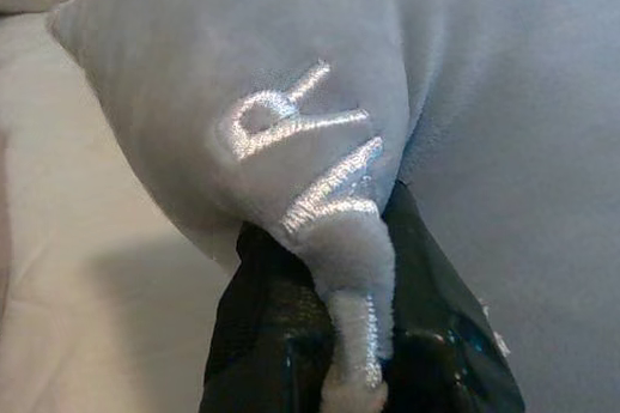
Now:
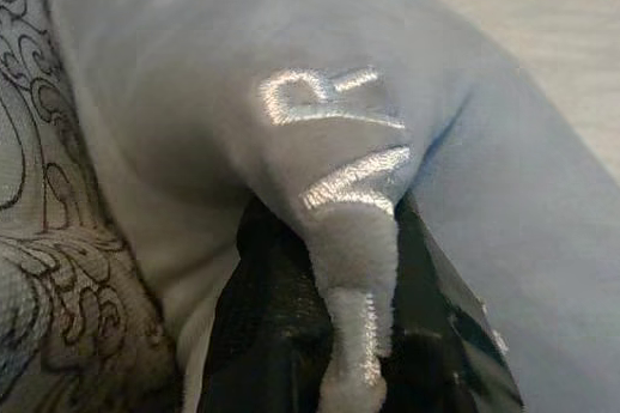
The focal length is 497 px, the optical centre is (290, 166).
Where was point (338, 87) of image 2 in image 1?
moved
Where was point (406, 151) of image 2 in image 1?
moved
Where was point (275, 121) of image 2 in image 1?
moved
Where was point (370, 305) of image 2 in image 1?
moved
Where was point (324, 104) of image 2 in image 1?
moved
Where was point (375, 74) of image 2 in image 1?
moved
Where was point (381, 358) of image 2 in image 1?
moved
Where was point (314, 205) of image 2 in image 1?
moved
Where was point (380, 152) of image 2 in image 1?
moved
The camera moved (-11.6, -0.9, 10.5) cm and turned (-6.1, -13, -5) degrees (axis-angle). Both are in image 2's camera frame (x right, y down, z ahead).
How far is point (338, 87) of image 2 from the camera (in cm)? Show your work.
In image 1: it moved, so can't triangulate
Depth by eye ≈ 7.6 cm
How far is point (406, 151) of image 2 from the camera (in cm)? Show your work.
In image 1: it moved, so can't triangulate
Depth by eye ≈ 6.9 cm
